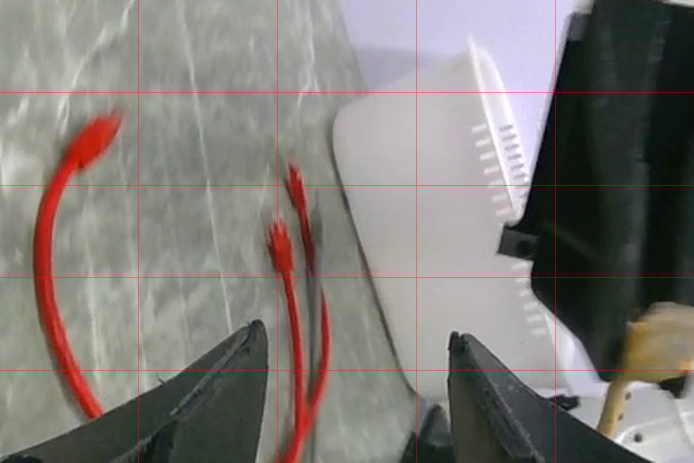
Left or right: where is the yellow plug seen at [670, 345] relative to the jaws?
right
